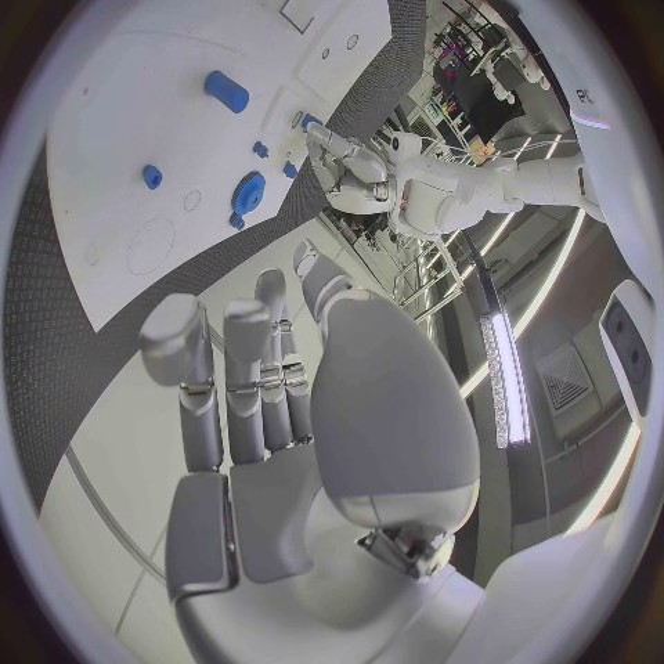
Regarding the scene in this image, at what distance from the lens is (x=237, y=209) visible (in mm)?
242

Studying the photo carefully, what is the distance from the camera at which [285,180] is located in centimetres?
33.0

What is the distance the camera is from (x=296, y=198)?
453mm

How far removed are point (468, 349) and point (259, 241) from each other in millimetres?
2843

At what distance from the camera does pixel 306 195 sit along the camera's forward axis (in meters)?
0.496

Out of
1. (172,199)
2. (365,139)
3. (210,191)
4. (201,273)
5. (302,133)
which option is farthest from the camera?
(365,139)

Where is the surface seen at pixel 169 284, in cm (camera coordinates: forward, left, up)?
(22.7, 24.3, 6.0)

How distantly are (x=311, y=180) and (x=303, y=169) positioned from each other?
89mm

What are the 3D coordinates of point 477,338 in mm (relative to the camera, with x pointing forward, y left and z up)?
(2108, -2148, -63)

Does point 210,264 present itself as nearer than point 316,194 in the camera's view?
Yes

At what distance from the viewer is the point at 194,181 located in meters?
0.150

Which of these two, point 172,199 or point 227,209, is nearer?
point 172,199

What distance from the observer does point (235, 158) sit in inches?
7.09

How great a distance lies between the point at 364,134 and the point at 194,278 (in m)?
0.586

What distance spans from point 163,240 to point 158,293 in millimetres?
88

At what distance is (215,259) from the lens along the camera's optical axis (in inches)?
12.47

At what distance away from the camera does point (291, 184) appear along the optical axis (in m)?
0.362

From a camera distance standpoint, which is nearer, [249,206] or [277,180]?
[249,206]

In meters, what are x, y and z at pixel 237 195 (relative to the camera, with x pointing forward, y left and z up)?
(0.226, 0.128, 0.159)

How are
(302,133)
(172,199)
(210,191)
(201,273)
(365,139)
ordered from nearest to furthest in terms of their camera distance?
(172,199) → (210,191) → (302,133) → (201,273) → (365,139)

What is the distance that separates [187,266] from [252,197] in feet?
0.450

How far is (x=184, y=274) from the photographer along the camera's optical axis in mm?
253

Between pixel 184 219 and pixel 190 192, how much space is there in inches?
1.22
